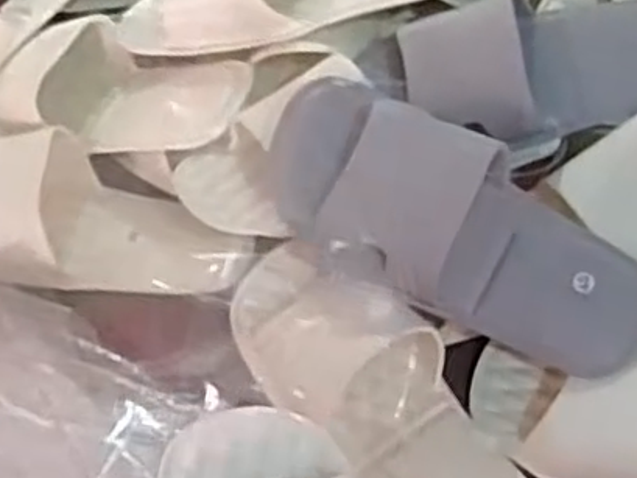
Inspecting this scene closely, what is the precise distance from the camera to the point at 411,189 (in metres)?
0.589

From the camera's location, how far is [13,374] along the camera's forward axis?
617mm

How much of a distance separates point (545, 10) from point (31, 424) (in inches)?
17.00

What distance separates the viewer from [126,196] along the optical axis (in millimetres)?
724

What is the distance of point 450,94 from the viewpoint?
63.8cm

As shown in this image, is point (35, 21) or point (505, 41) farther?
point (35, 21)

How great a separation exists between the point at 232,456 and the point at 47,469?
16.7 centimetres

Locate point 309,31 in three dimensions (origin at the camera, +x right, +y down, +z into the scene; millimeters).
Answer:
(-5, -141, 703)

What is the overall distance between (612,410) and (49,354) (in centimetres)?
34.8

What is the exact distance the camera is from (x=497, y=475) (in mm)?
581

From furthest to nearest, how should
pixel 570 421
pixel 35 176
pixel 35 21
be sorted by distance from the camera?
1. pixel 35 21
2. pixel 35 176
3. pixel 570 421

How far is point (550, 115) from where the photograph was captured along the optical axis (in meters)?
0.653

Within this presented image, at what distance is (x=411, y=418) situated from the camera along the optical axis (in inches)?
23.55

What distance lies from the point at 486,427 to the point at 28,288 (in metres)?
0.305

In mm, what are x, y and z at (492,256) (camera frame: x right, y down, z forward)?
(108, 11, 609)

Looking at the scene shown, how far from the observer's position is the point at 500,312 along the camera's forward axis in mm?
609

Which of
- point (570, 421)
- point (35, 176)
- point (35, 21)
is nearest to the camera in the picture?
point (570, 421)

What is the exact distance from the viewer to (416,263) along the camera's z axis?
1.915 ft

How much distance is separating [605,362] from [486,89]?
187mm

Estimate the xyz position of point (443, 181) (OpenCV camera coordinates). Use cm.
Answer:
(7.4, -3.3, 58.4)

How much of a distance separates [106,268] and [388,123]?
21.9 cm

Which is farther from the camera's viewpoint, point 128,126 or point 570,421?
point 128,126
